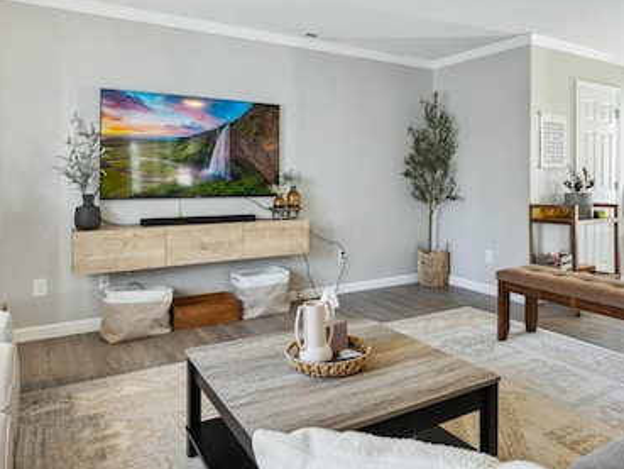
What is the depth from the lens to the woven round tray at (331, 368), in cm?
175.0
